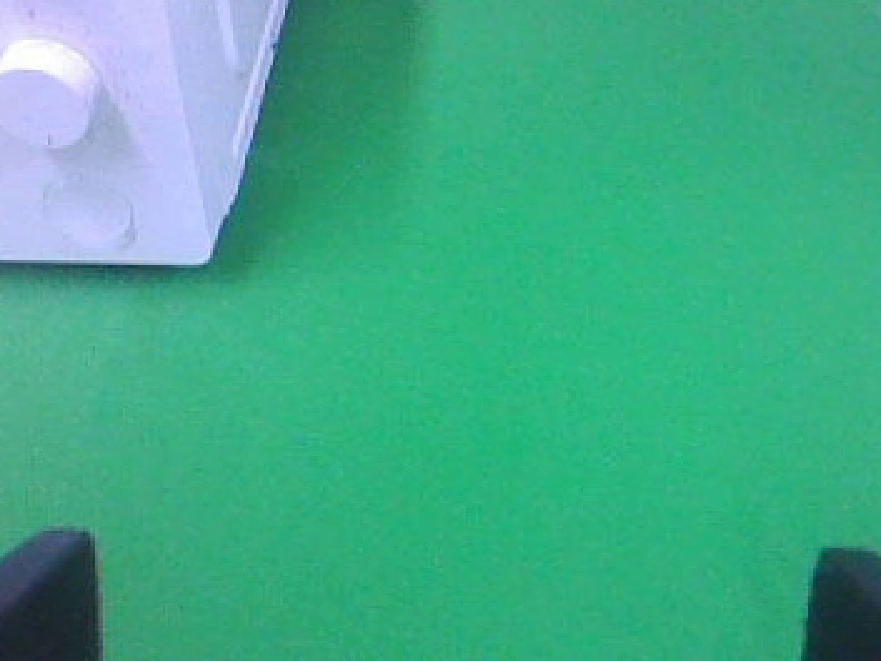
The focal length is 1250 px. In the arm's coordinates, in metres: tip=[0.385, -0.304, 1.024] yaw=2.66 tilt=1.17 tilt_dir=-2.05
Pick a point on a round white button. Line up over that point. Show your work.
Round white button: pixel (43, 88)
Spot straight below the gripper: below the picture
Gap right in the picture ~ -0.140 m
Gap up in the picture ~ 0.298 m
Picture right, in the arm's axes = (cos(yaw), sin(yaw)) = (cos(2.66), sin(2.66)) = (-0.886, 0.463)
Picture up, in the arm's axes = (-sin(yaw), cos(yaw)) = (-0.463, -0.886)
Move = gap right * picture right + gap up * picture up = -0.140 * (-0.886, 0.463) + 0.298 * (-0.463, -0.886) = (-0.014, -0.329) m
Target = tip + move = (0.385, -0.304) + (-0.014, -0.329) = (0.371, -0.633) m
Distance to move = sqrt((-0.014)**2 + (-0.329)**2) = 0.329 m
Lined up already (within 0.02 m)? 0.329 >= 0.02, so no
